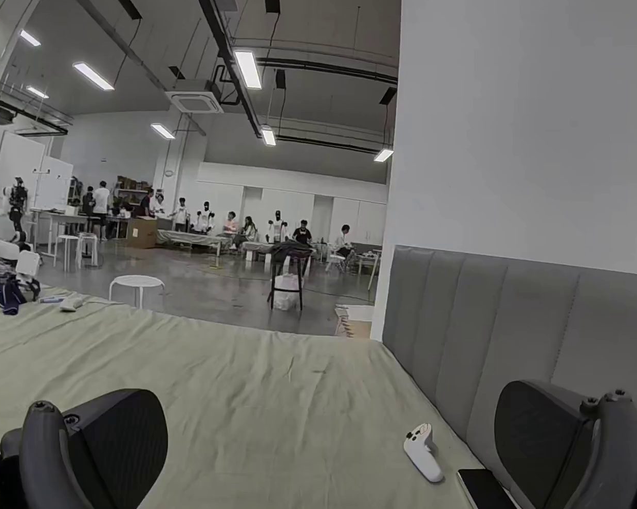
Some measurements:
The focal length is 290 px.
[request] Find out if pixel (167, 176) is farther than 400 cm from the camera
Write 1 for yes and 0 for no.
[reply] 1
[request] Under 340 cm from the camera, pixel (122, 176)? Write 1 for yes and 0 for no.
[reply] 0
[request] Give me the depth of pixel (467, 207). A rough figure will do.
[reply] 70 cm.
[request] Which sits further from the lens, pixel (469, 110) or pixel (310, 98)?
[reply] Pixel (310, 98).
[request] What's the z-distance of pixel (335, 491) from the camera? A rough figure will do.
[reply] 35 cm.
